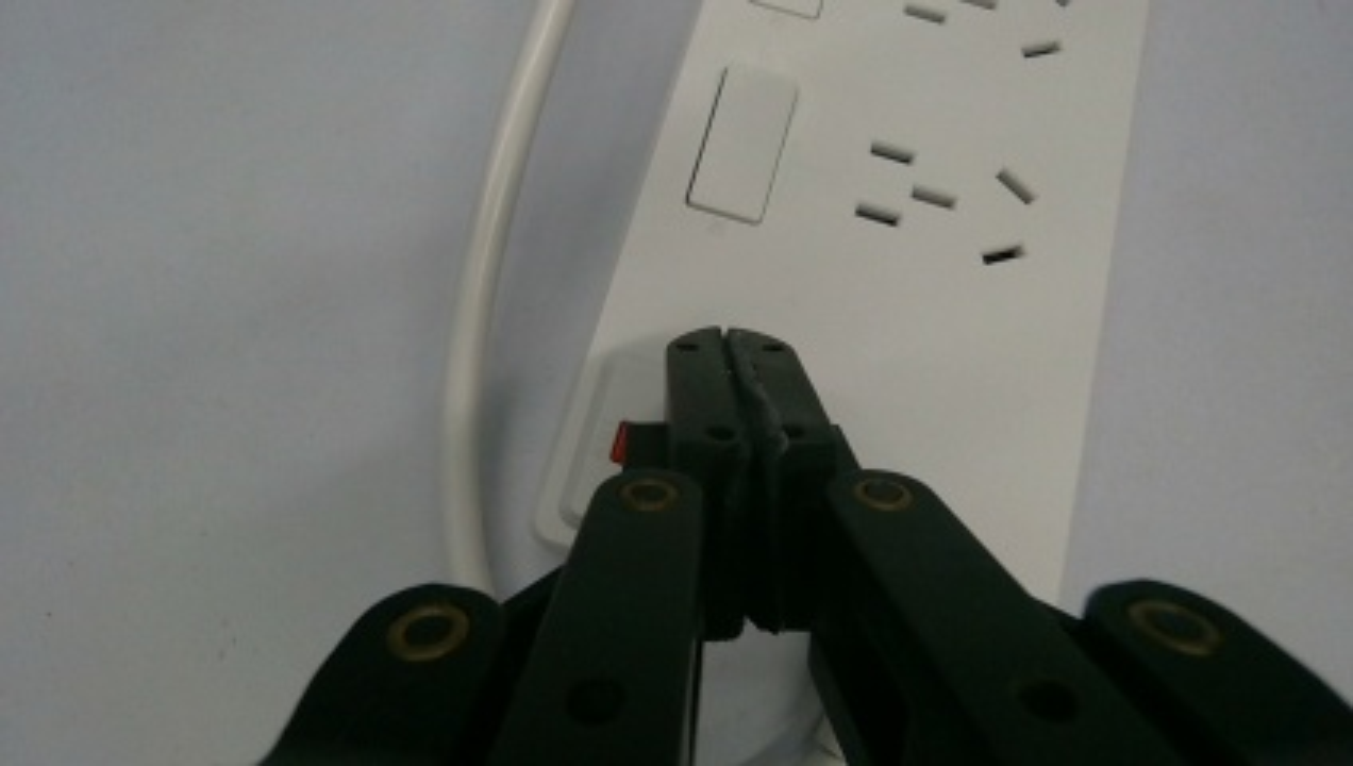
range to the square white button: 12 cm
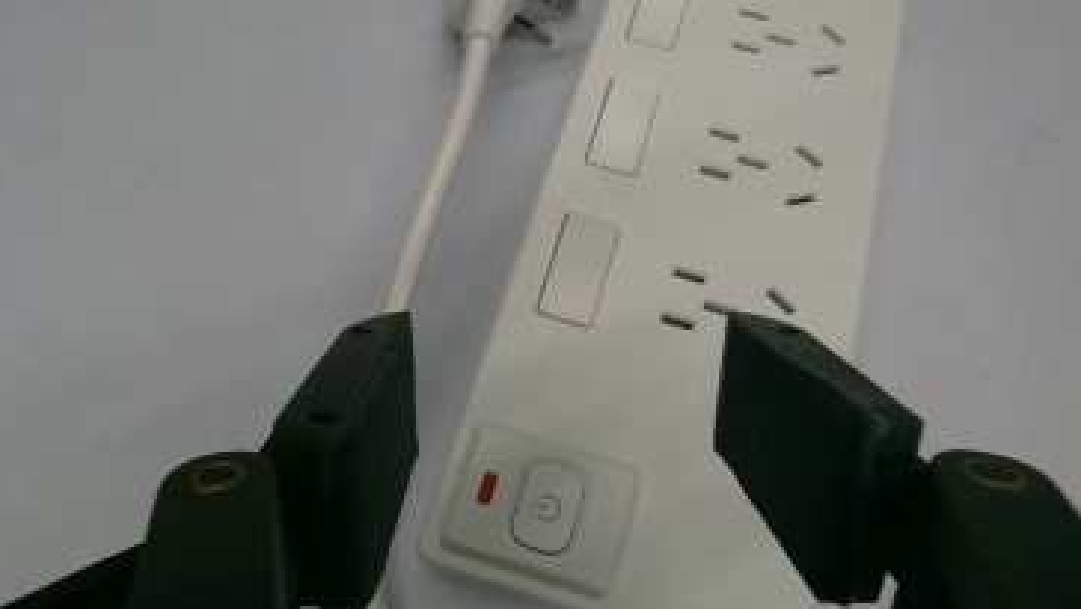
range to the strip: 17 cm
